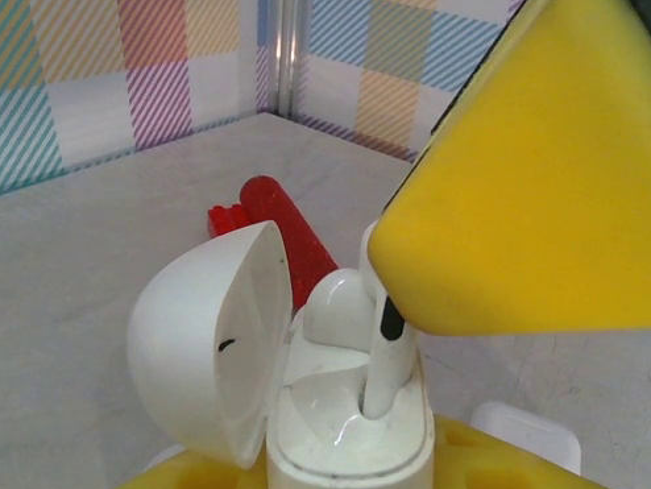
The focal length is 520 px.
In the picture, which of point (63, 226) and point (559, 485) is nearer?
point (559, 485)

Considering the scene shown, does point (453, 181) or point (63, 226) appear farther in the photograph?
point (63, 226)

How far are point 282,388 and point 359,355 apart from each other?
0.01 metres

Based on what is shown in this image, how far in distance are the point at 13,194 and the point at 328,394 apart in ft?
1.63

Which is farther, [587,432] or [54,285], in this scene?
[54,285]

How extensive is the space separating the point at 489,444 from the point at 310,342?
2.9 cm

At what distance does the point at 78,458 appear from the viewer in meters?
0.26

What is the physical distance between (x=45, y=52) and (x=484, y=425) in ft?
1.58

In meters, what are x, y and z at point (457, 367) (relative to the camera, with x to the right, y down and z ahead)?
(0.088, 0.081, 0.337)

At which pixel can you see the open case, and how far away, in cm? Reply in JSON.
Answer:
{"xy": [348, 456], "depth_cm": 5.4}

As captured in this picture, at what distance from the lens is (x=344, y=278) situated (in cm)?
7.8

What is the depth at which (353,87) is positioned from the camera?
722 millimetres

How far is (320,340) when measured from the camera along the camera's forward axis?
0.07 meters

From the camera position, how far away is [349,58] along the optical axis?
2.322 feet

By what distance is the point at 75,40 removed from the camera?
0.50 metres

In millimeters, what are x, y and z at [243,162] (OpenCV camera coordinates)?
(-90, -90, 579)

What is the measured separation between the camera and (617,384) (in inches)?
13.26

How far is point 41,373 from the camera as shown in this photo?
301 millimetres
